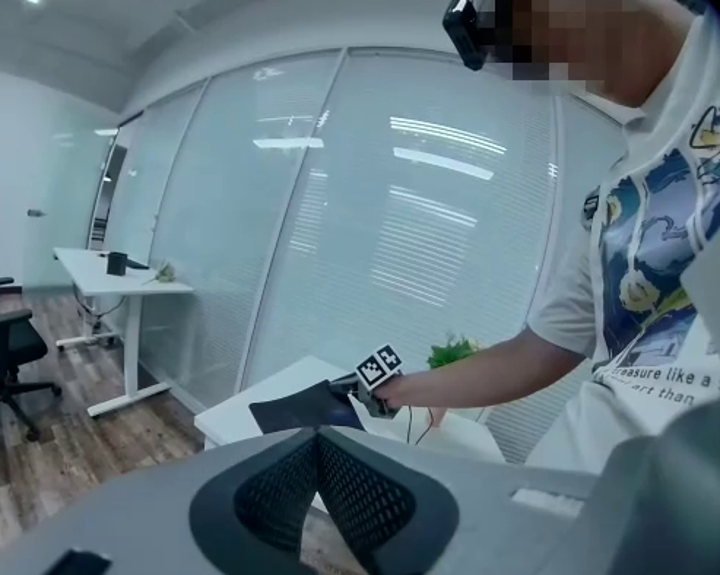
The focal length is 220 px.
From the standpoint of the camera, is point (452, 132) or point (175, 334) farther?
point (175, 334)

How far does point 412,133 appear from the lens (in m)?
0.912

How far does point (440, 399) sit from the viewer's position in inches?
16.00

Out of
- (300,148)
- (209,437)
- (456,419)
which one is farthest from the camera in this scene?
(300,148)

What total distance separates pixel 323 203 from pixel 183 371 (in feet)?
4.521

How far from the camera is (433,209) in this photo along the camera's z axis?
88.8cm

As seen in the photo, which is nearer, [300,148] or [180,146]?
[300,148]

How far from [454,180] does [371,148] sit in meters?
0.386

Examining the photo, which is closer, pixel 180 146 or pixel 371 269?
pixel 371 269

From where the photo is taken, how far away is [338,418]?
0.504 meters

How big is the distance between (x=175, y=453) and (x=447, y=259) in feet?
5.518

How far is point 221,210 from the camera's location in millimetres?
1076

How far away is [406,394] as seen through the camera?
44.0 cm

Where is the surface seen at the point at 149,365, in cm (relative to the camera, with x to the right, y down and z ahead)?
(-164.7, 59.1, 119.3)

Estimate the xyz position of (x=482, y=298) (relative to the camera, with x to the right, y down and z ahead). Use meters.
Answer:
(0.483, 0.035, 0.840)

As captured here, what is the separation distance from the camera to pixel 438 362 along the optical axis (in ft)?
2.139

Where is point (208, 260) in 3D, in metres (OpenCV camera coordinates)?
(-0.858, -0.176, 1.082)

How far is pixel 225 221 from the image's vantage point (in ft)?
3.495

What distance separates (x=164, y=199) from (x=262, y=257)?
1.089m

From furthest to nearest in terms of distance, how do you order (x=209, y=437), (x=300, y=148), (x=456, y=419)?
1. (x=300, y=148)
2. (x=456, y=419)
3. (x=209, y=437)

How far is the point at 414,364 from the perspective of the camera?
0.874m

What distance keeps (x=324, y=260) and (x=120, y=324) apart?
1815mm

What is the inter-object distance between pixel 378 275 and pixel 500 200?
592mm
